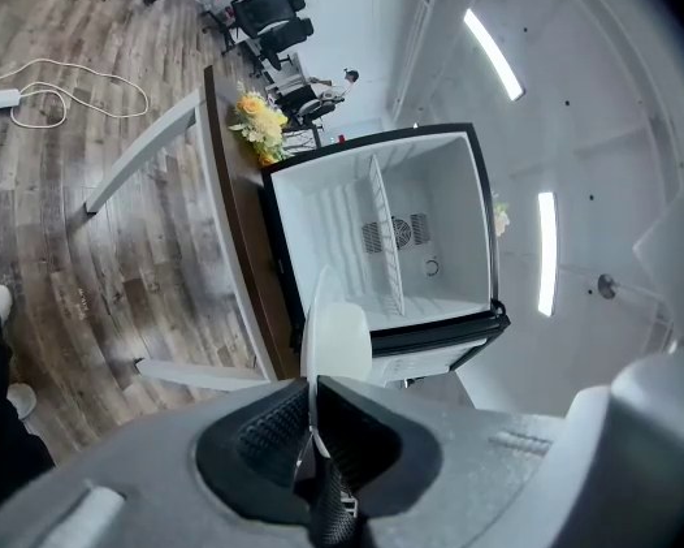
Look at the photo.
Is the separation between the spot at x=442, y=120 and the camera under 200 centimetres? No.
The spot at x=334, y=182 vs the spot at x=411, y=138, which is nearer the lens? Going with the spot at x=411, y=138.
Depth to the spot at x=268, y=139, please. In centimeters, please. Around 37.8 centimetres.
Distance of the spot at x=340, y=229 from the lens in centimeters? 59.1 centimetres from the camera.
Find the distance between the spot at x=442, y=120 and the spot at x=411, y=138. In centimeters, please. Roughly 489.5 centimetres in a straight line.
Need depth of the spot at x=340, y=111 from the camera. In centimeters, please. It's roughly 387.8 centimetres from the lens.
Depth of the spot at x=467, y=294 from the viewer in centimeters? I'd estimate 44.8 centimetres.
